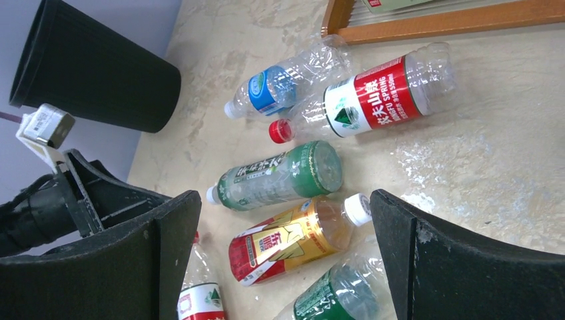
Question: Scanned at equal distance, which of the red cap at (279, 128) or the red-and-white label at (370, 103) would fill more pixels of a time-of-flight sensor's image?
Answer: The red-and-white label.

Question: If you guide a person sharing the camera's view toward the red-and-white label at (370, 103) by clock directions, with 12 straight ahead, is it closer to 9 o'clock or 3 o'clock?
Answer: 3 o'clock.

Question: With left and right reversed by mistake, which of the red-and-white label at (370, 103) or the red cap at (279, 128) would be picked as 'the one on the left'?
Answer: The red-and-white label.

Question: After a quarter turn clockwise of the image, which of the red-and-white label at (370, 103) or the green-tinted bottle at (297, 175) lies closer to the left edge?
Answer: The green-tinted bottle.

